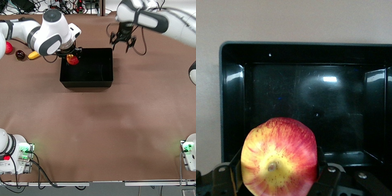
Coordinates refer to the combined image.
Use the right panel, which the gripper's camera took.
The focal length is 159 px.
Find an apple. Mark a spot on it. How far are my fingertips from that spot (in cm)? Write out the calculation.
Where the fingertips would meet: at (281, 159), depth ≈ 16.4 cm
Apple: at (279, 157), depth ≈ 12.0 cm
Forward = object depth - fingertip depth = 12.0 - 16.4 = -4.4 cm
Right of the fingertips ≈ 0.1 cm
Down from the fingertips ≈ -1.8 cm
Total distance = √(forward² + right² + down²) = √((-4.4)² + 0.1² + (-1.8)²) = 4.8 cm
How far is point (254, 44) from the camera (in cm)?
20.7
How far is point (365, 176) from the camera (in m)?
0.104
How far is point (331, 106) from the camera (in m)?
0.334
